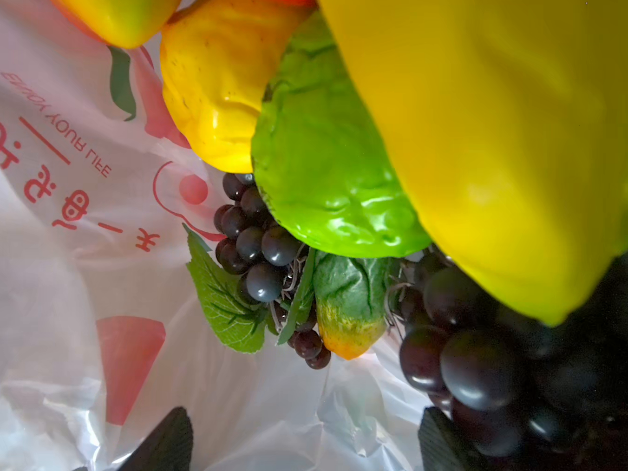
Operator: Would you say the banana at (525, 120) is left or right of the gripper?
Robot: Right.
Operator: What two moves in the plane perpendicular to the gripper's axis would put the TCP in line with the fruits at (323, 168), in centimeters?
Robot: Right: 0.2cm; up: 7.0cm.
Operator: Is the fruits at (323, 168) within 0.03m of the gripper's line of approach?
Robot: Nope.
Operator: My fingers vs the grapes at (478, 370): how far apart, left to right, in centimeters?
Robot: Right: 4.0cm.
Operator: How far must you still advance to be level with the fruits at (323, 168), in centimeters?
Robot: 1.5cm.
